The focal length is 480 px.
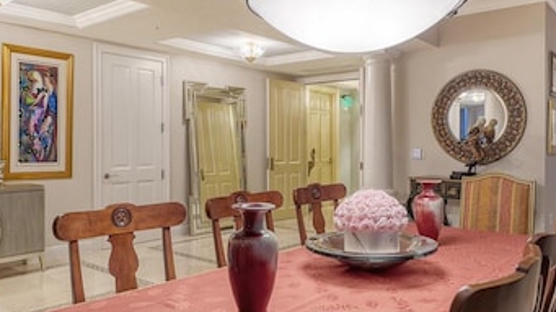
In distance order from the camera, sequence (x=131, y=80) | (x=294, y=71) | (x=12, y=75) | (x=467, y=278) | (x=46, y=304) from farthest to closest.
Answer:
(x=294, y=71) > (x=131, y=80) > (x=12, y=75) > (x=46, y=304) > (x=467, y=278)

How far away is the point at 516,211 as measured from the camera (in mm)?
3149

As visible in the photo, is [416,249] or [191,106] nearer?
[416,249]

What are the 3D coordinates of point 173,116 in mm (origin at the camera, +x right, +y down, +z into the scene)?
(-1325, -506, 6157)

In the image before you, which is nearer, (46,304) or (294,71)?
(46,304)

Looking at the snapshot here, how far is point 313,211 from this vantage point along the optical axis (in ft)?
9.18

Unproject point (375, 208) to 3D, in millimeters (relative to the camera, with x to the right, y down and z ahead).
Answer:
(366, 192, 1785)

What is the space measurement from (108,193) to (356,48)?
4.47 m

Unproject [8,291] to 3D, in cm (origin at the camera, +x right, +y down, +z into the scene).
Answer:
(-219, 110, 403)

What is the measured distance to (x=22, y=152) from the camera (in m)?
4.84

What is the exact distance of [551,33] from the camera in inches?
171

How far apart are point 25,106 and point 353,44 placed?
13.8ft

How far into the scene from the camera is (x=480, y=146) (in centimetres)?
445

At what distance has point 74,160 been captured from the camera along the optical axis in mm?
5233

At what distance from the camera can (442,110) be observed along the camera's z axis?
15.5 ft

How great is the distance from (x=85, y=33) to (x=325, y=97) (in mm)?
4447

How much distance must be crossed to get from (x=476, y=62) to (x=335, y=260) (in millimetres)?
3320

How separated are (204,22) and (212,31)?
116 centimetres

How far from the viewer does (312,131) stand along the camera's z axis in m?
8.08

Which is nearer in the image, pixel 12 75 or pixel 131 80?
pixel 12 75

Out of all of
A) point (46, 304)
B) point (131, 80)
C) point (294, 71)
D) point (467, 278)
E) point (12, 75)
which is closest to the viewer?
point (467, 278)

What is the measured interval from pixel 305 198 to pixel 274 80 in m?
4.78

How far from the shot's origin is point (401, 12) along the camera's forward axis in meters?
1.51
